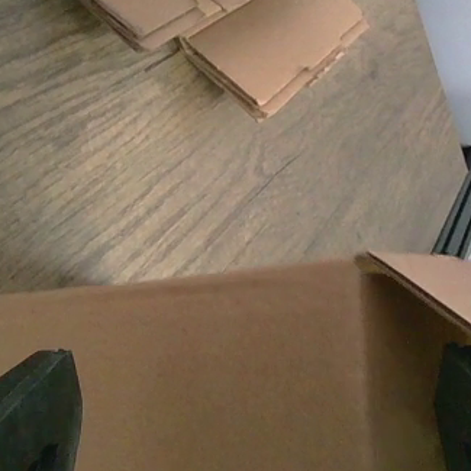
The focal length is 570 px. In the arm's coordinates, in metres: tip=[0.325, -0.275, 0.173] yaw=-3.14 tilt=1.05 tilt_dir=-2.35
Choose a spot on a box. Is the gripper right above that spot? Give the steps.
Box: at (264, 390)
Where the gripper would land: (243, 379)
Gap right in the picture ≈ 0.005 m
Gap up in the picture ≈ -0.002 m
Picture right, in the arm's axes = (cos(yaw), sin(yaw)) = (cos(-3.14), sin(-3.14)) = (-1.000, -0.002)
Picture up, in the arm's axes = (-sin(yaw), cos(yaw)) = (0.002, -1.000)
Move = gap right * picture right + gap up * picture up = 0.005 * (-1.000, -0.002) + (-0.002) * (0.002, -1.000) = (-0.005, 0.002) m
Target = tip + move = (0.325, -0.275) + (-0.005, 0.002) = (0.320, -0.273) m
Length of the move = sqrt((-0.005)^2 + 0.002^2) = 0.005 m
Lined up (within 0.02 m)? 0.005 < 0.02, so yes
